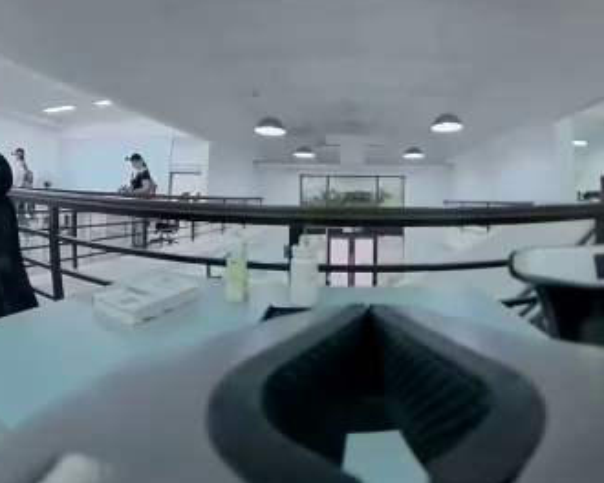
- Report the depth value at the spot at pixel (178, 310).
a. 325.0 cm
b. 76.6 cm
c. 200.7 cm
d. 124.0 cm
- b. 76.6 cm
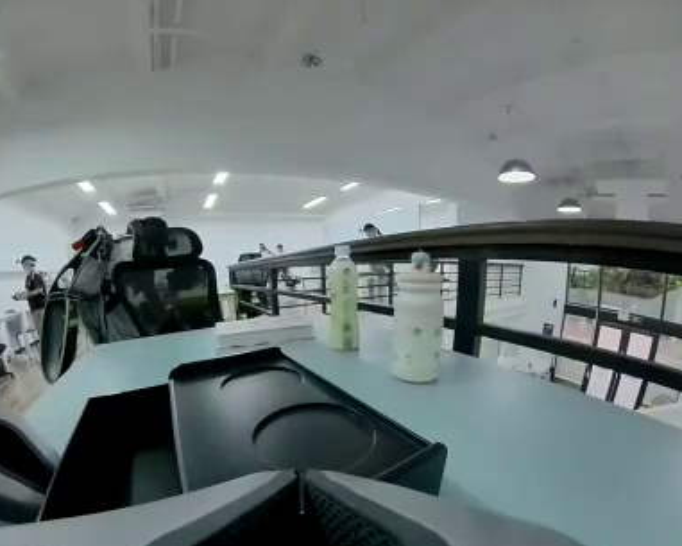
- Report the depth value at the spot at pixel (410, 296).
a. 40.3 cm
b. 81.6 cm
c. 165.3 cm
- a. 40.3 cm
